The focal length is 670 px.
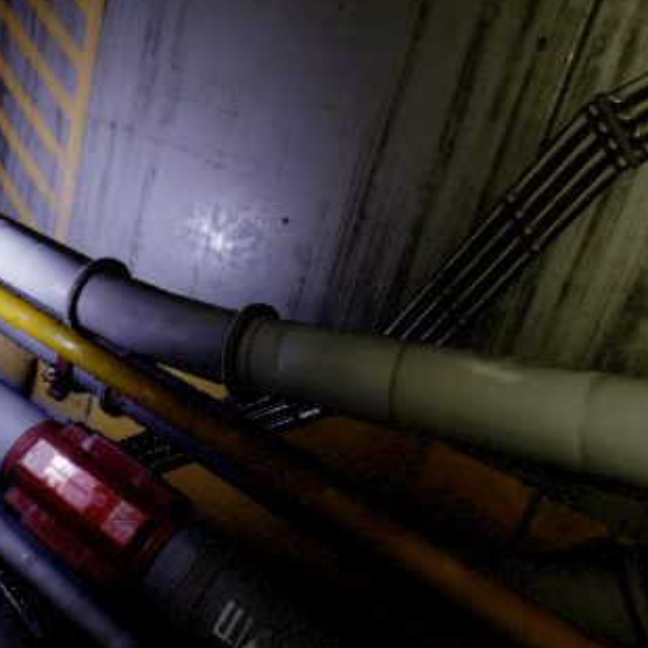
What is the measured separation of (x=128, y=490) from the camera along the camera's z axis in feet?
16.9

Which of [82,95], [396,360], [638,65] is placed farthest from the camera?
[82,95]

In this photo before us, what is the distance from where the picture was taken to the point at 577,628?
149 inches

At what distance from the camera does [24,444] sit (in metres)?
5.34

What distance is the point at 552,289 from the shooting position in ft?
14.5

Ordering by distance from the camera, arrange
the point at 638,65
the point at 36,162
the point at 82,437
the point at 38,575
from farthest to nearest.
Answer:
the point at 36,162
the point at 82,437
the point at 38,575
the point at 638,65

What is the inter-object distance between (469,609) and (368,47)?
354cm

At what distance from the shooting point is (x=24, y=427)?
18.0ft

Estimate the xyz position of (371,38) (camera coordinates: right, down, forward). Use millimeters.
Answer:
(290, -1966, 4611)

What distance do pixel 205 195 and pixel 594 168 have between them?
2.84m

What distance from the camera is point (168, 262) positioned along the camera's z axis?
576 cm

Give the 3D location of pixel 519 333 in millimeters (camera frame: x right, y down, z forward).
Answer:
(1188, 43, 4562)

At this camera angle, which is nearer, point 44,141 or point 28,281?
point 28,281

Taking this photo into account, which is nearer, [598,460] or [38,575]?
[598,460]

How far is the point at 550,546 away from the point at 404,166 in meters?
2.66

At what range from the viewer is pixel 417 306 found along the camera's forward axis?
474 cm

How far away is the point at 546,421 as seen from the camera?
3359mm

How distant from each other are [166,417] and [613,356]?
2.84 m

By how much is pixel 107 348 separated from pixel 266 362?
1.67 meters

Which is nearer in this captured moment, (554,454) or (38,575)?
(554,454)

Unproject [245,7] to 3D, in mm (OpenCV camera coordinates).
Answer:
(-621, -2439, 4979)

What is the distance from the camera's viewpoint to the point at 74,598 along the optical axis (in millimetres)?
4635

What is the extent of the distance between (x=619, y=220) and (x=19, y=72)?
5.50m
